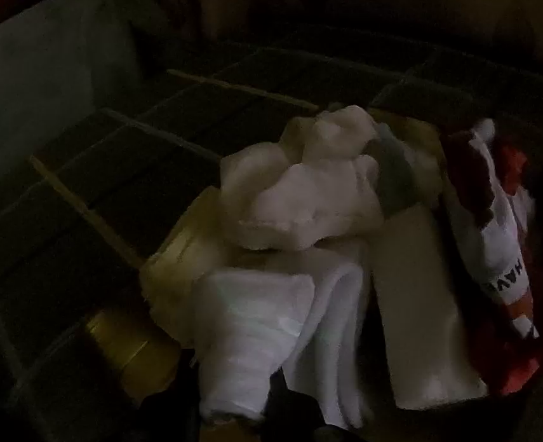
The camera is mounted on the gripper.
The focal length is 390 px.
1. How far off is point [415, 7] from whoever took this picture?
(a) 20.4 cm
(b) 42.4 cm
(b)
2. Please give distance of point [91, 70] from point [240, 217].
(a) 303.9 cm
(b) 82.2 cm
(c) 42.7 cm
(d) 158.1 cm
(b)
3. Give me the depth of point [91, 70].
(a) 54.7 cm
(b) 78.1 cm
(b)
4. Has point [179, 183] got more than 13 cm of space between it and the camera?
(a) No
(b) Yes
(b)
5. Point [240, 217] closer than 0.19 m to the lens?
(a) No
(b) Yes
(b)
